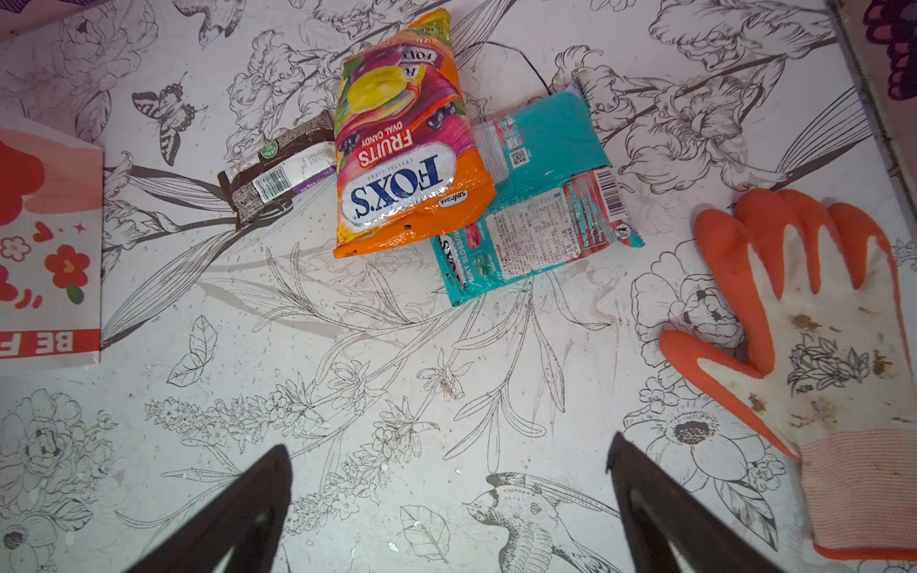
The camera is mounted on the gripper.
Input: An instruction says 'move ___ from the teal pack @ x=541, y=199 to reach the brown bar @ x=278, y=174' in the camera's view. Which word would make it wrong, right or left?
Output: right
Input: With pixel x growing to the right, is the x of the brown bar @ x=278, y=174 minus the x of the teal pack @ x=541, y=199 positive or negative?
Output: negative
